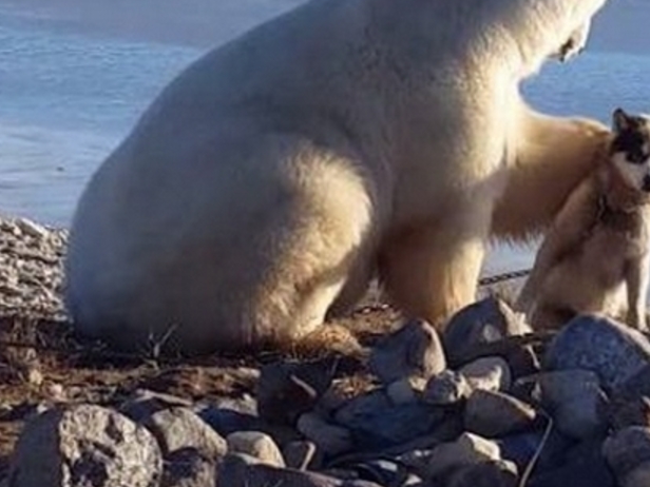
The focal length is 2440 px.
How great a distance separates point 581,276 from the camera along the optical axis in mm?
8318

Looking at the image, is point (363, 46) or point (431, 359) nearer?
point (431, 359)

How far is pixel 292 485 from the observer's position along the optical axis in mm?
4909

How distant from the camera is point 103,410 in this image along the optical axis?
5.15m

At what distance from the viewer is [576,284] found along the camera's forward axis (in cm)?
834

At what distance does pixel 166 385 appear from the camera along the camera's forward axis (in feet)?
24.1

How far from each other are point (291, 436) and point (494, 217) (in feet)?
9.13

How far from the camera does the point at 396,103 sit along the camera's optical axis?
8053mm

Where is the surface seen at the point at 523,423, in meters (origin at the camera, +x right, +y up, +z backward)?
(0.45, -0.41, -5.52)

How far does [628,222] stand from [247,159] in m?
1.33

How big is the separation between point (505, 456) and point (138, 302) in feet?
9.50

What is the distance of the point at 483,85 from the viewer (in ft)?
26.6

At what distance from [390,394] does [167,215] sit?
2321 mm

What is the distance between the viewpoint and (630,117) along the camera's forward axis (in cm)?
824

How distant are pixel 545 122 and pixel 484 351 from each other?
2.06m

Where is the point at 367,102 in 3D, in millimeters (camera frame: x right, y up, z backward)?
(141, 465, -8056)

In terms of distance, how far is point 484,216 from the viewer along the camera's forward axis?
818cm

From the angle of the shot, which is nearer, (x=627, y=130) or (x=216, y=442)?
(x=216, y=442)

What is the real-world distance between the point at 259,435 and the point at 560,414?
681 millimetres

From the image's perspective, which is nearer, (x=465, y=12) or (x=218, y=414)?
(x=218, y=414)

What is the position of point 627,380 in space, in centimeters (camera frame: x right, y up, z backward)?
(71, -32, -571)
